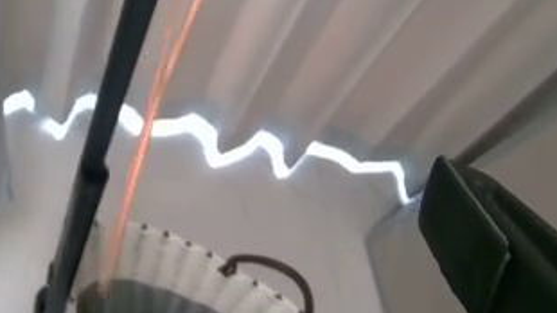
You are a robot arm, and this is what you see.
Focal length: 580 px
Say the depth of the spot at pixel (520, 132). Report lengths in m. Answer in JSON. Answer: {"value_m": 1.33}
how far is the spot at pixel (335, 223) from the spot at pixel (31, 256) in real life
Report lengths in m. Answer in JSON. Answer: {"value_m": 0.80}
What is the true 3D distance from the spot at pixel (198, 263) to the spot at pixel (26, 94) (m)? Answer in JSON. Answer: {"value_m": 0.76}
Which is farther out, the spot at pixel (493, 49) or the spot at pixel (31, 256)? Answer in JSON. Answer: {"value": "spot at pixel (493, 49)"}
